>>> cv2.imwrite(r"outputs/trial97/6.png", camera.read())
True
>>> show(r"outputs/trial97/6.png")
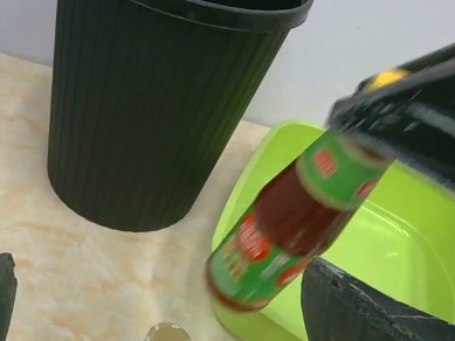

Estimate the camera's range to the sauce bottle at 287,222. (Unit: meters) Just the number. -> 0.287
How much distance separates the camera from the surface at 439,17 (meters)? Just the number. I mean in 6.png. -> 0.741
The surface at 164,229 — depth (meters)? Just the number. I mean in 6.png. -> 0.571
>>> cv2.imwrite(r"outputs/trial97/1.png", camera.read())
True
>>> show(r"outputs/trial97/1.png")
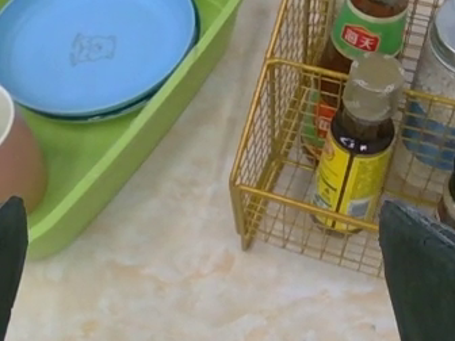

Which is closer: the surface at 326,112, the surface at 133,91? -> surface at 326,112
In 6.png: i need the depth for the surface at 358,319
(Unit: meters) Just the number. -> 0.109
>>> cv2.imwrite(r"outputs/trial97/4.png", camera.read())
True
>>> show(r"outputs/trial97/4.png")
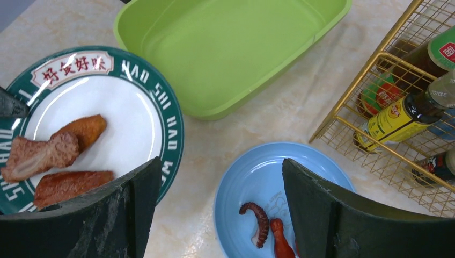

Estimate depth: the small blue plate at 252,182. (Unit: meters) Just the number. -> 0.353
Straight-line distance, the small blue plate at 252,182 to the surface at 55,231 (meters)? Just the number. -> 0.312
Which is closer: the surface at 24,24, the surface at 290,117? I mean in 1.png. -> surface at 290,117
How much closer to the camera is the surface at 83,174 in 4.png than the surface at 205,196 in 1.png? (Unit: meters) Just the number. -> 0.261
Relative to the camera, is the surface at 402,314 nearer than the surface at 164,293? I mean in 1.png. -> Yes
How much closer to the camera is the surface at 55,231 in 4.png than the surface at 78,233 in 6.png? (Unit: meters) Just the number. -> 0.463
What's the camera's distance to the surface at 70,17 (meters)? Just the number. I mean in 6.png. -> 0.422
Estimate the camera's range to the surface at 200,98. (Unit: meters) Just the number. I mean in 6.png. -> 0.441
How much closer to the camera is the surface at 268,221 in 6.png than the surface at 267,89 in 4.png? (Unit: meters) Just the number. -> 0.116
